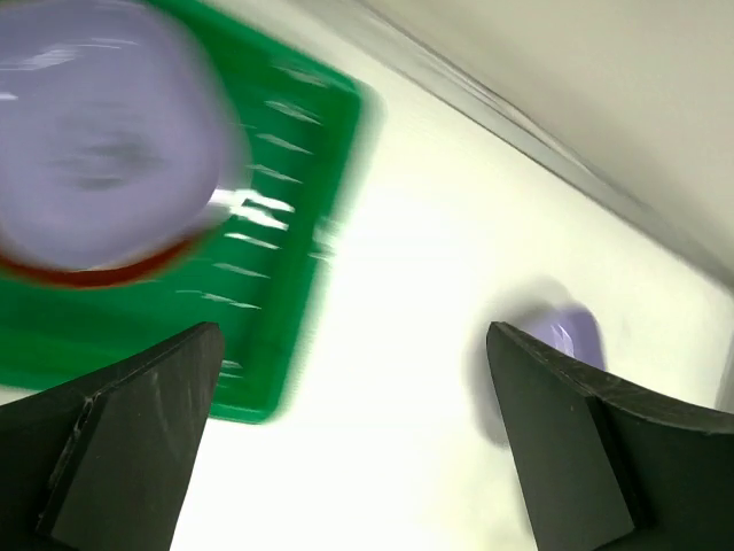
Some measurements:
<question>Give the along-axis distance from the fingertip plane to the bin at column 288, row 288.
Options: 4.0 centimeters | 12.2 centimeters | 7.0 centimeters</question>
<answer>12.2 centimeters</answer>
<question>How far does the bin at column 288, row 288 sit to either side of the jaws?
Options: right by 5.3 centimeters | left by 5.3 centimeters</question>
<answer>left by 5.3 centimeters</answer>
